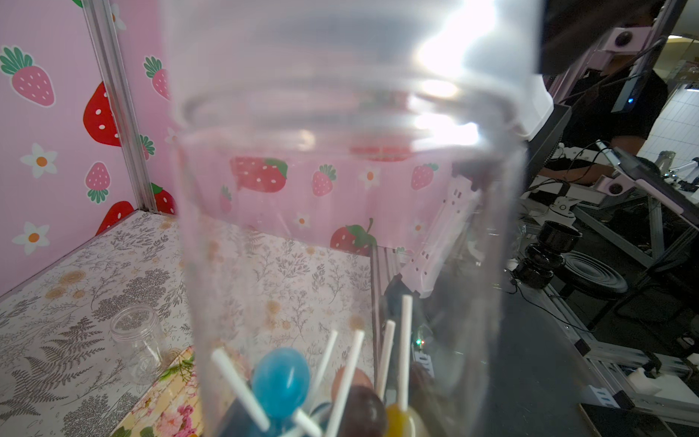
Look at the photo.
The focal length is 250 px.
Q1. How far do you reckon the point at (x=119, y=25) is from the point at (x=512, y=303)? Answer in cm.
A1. about 116.3cm

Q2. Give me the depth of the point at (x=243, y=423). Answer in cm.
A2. about 8.3cm

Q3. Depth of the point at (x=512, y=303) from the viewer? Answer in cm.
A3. about 69.1cm

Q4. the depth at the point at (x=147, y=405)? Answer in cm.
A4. about 36.0cm

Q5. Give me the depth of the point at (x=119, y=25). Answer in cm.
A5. about 57.1cm

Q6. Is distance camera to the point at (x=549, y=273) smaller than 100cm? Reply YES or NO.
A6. YES

